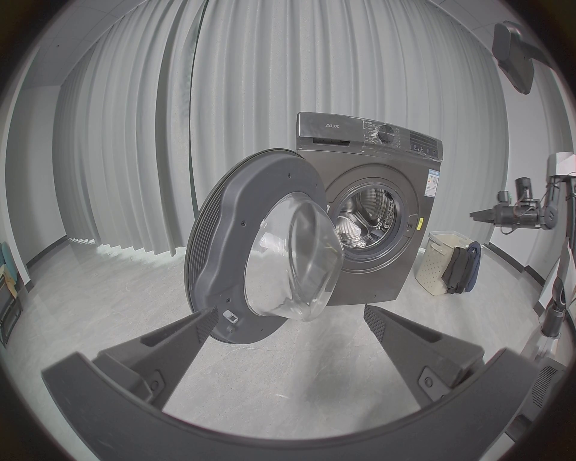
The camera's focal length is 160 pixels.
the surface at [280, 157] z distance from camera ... 25.3 cm.
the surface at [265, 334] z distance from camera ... 31.6 cm.
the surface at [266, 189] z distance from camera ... 23.7 cm.
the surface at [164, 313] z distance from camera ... 63.5 cm.
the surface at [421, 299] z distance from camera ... 72.9 cm.
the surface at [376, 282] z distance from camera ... 67.7 cm.
